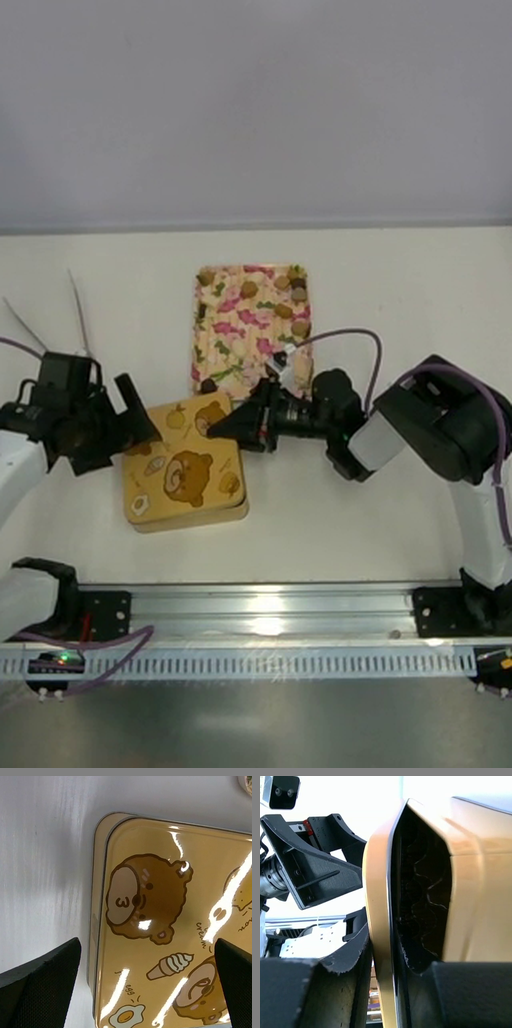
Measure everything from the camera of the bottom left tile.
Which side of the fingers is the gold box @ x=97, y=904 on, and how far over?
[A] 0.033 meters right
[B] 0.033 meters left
[B] 0.033 meters left
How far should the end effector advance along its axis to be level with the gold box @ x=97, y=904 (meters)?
0.022 meters.
